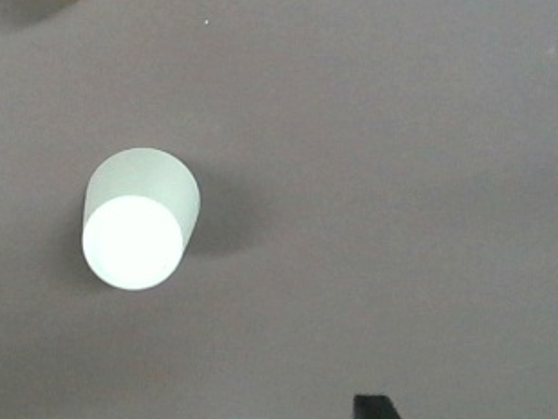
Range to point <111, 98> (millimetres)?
440 mm.
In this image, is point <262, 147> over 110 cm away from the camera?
No.
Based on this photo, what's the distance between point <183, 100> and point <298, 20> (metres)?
0.089 m.
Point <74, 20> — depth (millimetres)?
422 mm.
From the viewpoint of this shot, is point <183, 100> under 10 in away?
No.
